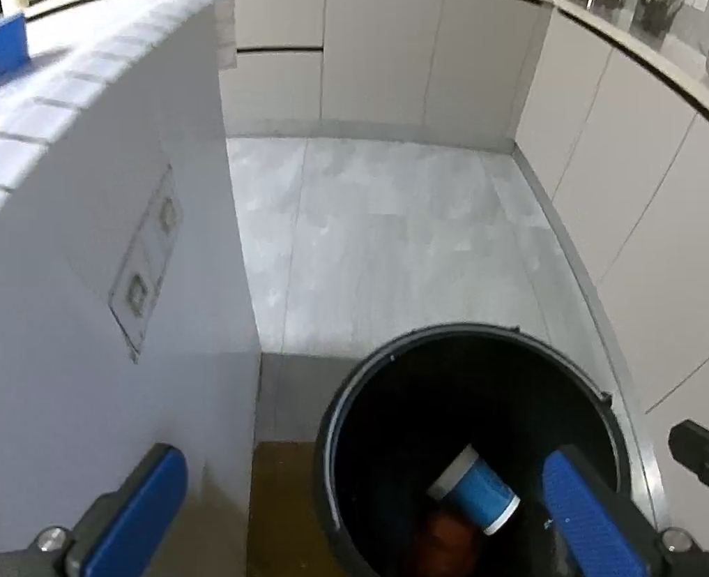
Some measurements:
| depth excess of the brown cardboard sheet at pixel <284, 550> over the white tiled island at pixel <26, 243> | 0.255 meters |
| deeper object, the surface at <487, 285> vs the blue-and-white cup at pixel <475, 488> | the surface at <487, 285> |
| the surface at <550, 6> depth estimate | 1.249 meters |
| the surface at <436, 285> behind the dark round trash bin at pixel <329, 445> (depth) | 1.000 meters |
| the surface at <553, 83> distance from lens | 1.358 meters |
| the surface at <597, 12> depth from viewpoint | 1.142 meters |
| Euclidean the blue-and-white cup at pixel <475, 488>–the surface at <597, 12> | 1.649 meters |
| the surface at <291, 26> distance from lens | 1.383 meters |
